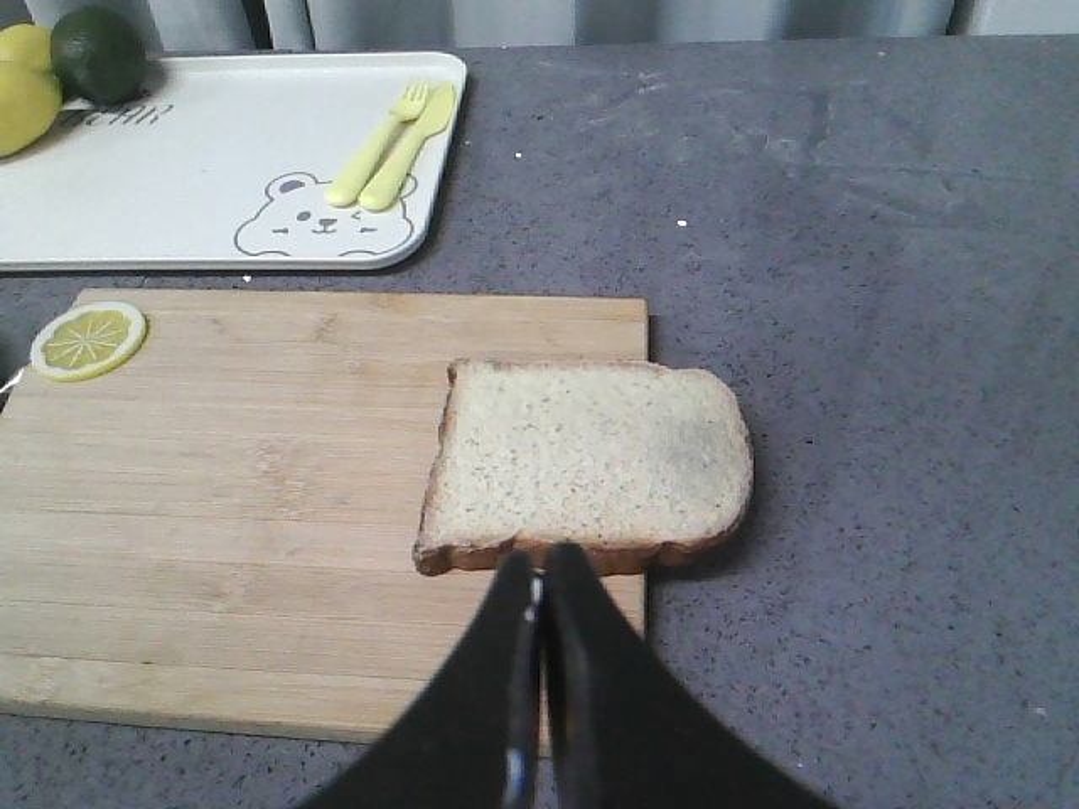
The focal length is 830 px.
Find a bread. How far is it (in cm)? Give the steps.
Location: (624, 459)
Edge pixels: (434, 467), (751, 467)
Span in the image = 751 - 434 = 317 px
True span ≈ 13.5 cm
Distance from the camera = focal length × true span / span in the image = 830 × 13.5 / 317 = 35.3 cm
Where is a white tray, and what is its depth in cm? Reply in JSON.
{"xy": [204, 176], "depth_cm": 57.7}
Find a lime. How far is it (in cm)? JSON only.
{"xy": [98, 54], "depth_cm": 61.4}
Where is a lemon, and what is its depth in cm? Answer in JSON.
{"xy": [91, 337], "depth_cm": 44.6}
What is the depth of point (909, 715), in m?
0.307
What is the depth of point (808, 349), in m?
0.436
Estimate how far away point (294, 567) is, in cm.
34.8
